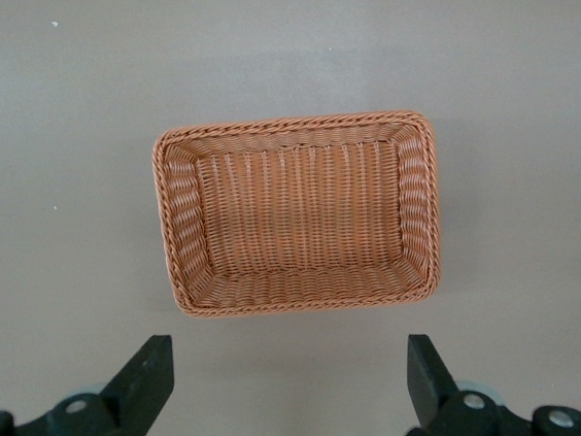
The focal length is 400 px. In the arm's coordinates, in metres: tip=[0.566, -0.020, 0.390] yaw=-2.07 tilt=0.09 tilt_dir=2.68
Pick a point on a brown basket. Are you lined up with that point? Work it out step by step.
Brown basket: at (288, 213)
Where the gripper would land: (308, 188)
Error right in the image: about -0.027 m
Error up in the image: about -0.035 m
Image right, in the arm's axes = (cos(yaw), sin(yaw)) = (cos(-2.07), sin(-2.07)) = (-0.479, -0.878)
Image up, in the arm's axes = (-sin(yaw), cos(yaw)) = (0.878, -0.479)
Move = error right * image right + error up * image up = -0.027 * (-0.479, -0.878) + (-0.035) * (0.878, -0.479) = (-0.018, 0.040) m
Target = tip + move = (0.566, -0.020) + (-0.018, 0.040) = (0.548, 0.020) m
Length of the move = sqrt((-0.018)^2 + 0.040^2) = 0.044 m
Lined up (within 0.02 m)? 0.044 >= 0.02, so no
